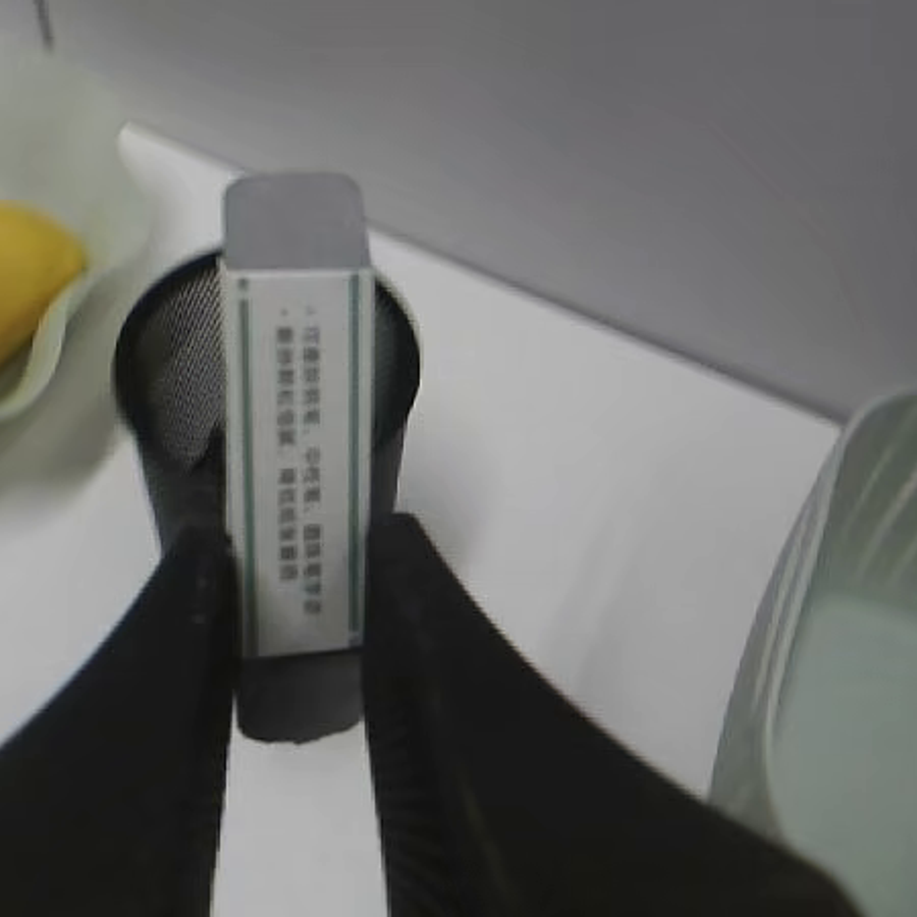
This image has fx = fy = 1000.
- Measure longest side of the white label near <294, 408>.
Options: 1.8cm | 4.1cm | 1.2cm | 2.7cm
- 4.1cm
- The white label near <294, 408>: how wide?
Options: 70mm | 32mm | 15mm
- 15mm
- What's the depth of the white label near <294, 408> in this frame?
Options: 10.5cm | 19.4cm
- 10.5cm
